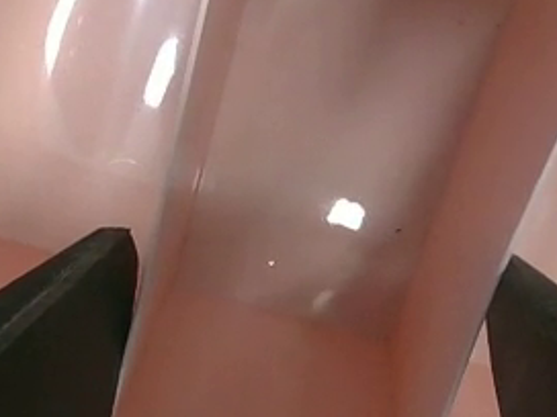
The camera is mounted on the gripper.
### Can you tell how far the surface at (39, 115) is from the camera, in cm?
19.4

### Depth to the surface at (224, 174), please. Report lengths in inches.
7.7

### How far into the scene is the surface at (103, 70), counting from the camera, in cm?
18.9

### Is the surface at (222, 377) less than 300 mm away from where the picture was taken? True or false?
True.

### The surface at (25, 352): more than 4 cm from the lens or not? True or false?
True.

